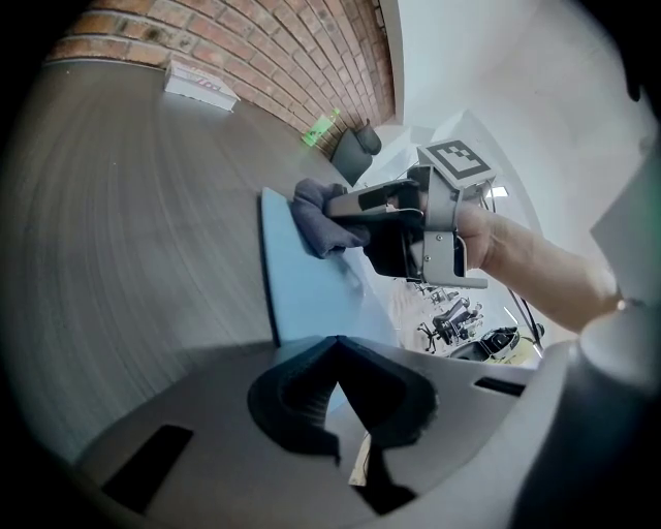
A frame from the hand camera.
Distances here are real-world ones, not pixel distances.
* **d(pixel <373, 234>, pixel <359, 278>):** 6.8 centimetres
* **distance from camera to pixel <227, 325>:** 7.5 centimetres
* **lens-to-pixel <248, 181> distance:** 16.1 centimetres
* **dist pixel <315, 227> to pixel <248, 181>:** 10.1 centimetres
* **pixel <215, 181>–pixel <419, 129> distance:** 168.9 centimetres
